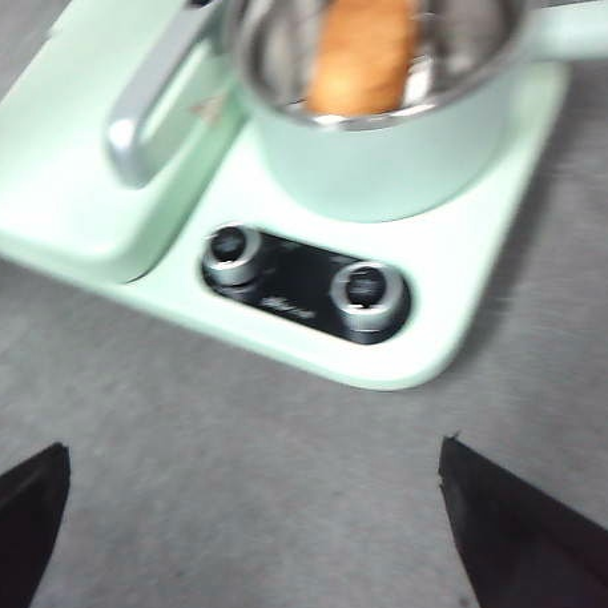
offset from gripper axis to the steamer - Right by 0.062 m and up by 0.044 m
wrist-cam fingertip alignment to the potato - Right by 0.053 m and up by 0.086 m
